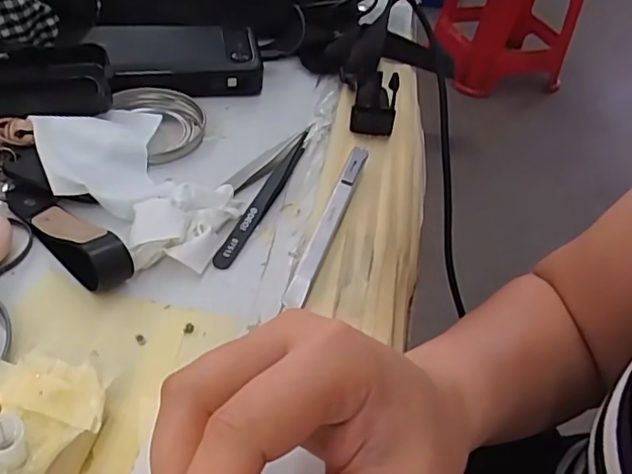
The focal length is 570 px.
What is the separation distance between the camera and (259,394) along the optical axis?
154 mm

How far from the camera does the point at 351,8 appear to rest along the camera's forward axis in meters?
0.514

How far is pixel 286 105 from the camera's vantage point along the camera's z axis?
0.443m

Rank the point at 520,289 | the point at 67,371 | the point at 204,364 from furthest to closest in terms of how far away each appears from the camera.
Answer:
the point at 520,289 → the point at 67,371 → the point at 204,364

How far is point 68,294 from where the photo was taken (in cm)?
28.7

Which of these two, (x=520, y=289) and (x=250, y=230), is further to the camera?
(x=520, y=289)

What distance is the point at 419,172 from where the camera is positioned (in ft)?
1.341

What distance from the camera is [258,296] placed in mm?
302

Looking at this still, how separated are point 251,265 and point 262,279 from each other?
0.012 meters

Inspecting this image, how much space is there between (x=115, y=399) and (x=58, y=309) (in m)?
0.062

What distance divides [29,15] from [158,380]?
0.305 meters

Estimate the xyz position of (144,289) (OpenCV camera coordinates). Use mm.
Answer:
(-90, 28, 293)

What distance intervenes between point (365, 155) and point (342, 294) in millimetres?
105

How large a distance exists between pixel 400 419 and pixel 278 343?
43 millimetres

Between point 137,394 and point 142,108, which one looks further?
point 142,108

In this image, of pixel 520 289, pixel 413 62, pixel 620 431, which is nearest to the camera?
pixel 620 431

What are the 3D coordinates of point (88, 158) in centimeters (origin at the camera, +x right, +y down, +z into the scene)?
(-14.2, -4.9, 34.3)

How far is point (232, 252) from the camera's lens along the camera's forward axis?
0.318 metres

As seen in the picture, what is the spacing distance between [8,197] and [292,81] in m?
0.241

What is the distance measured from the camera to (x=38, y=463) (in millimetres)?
195

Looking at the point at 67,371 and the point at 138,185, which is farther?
the point at 138,185

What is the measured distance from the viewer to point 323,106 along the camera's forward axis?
44.2cm

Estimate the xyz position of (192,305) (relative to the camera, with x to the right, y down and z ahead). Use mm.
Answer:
(-64, 35, 291)
